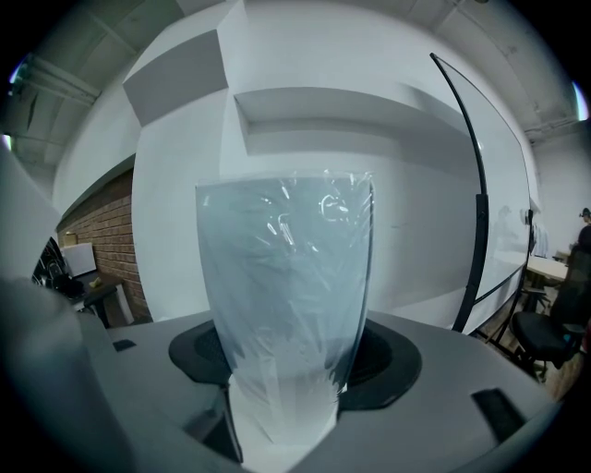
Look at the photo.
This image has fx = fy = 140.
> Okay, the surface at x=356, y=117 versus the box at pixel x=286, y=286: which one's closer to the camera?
The box at pixel x=286, y=286
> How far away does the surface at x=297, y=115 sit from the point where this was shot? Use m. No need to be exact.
0.43 meters
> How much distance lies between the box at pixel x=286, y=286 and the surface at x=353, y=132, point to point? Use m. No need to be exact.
0.63 meters
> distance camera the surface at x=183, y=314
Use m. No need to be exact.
0.36 meters
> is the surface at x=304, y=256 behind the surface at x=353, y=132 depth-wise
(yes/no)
No
